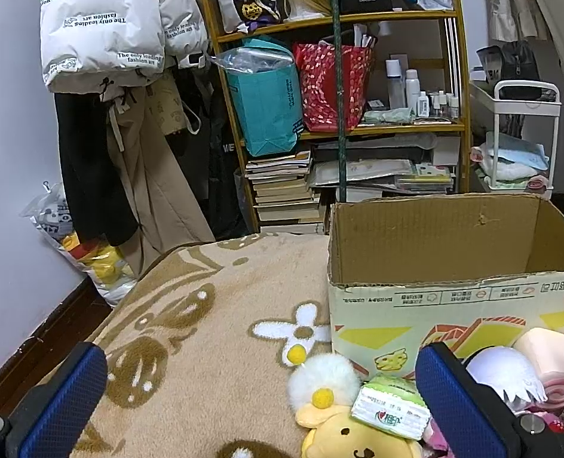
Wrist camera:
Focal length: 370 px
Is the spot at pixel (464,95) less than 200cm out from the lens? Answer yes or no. yes
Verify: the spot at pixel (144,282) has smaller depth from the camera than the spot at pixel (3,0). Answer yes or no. yes
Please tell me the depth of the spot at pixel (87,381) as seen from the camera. Its depth is about 8.4cm.
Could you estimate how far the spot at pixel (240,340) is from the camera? About 37.8cm.
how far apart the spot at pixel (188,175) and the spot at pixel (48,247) Approximately 52.9cm.
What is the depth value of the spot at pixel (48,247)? Roughly 102.8cm.
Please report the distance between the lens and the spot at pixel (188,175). I'd say 117.3cm.
